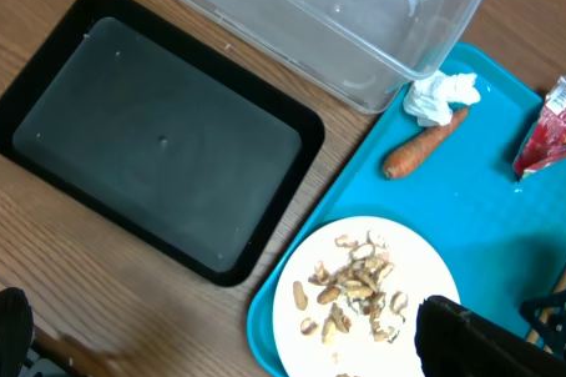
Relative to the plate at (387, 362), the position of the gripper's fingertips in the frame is higher.
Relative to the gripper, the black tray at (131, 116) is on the left.
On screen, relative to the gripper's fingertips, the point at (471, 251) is higher.
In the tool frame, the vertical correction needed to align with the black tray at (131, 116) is 5.8 cm down.
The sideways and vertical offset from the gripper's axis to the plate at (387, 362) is 15.5 cm right and 26.3 cm down.
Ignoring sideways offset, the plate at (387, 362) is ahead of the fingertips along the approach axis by 19.3 cm.
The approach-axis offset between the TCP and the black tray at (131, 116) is 31.0 cm.
